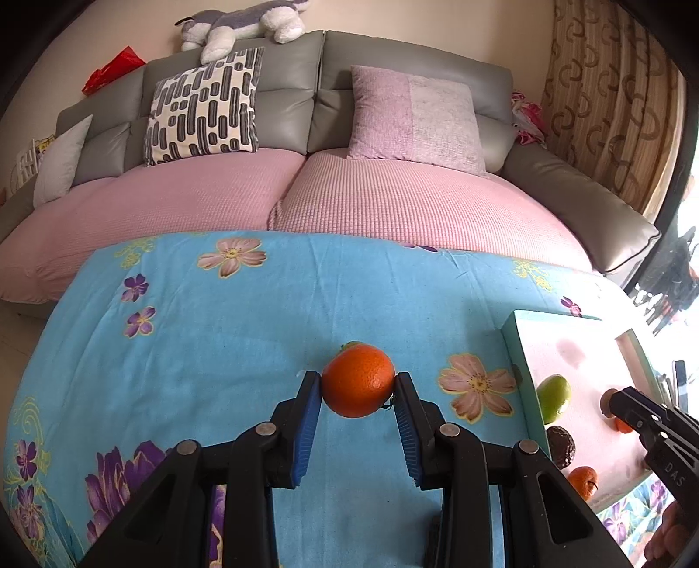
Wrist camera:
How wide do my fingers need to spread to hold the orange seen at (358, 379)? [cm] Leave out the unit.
2.9
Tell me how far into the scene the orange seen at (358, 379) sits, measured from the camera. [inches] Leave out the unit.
4.2
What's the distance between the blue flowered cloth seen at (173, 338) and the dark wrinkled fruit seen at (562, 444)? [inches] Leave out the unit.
14.5
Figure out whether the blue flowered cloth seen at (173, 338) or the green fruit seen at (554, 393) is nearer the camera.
green fruit
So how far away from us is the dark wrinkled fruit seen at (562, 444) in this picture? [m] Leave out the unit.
0.152
